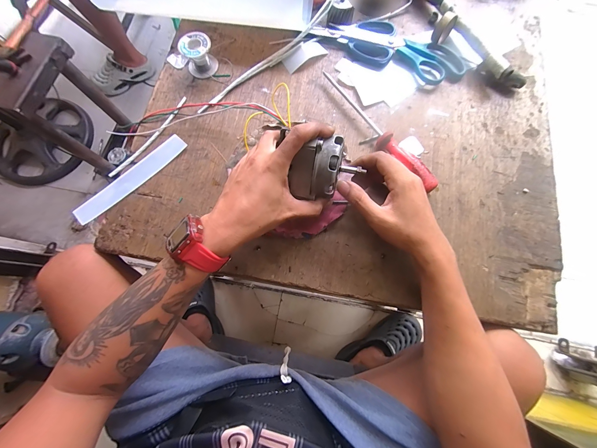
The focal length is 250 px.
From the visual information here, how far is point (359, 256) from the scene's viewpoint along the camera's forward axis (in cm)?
35.2

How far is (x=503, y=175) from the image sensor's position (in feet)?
1.25

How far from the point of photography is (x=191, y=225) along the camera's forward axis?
0.839ft

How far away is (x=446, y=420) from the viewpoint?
0.28 meters

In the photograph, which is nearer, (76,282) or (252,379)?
(76,282)

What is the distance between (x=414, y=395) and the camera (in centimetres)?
34.5

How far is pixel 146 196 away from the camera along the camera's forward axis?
378mm

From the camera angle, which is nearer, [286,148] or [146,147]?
[286,148]

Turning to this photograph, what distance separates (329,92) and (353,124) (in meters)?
0.07

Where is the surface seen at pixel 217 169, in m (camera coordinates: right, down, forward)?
(-0.123, -0.084, 0.388)

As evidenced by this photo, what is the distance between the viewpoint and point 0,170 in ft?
3.68

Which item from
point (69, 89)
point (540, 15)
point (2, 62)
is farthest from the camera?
point (69, 89)

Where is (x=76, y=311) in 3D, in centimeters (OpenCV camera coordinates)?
(-30.3, 11.9, 34.6)

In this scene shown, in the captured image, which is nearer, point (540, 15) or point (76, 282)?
point (76, 282)

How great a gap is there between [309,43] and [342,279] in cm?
40.2

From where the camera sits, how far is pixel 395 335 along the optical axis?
70.6 centimetres

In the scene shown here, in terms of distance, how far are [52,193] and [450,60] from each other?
154.1cm

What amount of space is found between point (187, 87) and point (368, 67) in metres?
0.31

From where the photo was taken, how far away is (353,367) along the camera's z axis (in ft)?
1.83

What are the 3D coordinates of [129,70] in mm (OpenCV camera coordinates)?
(-781, -710, 1171)

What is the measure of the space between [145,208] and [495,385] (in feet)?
1.57

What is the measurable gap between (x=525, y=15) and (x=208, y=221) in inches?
26.38

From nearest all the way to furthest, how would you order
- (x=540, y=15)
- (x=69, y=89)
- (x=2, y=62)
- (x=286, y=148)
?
(x=286, y=148) < (x=540, y=15) < (x=2, y=62) < (x=69, y=89)
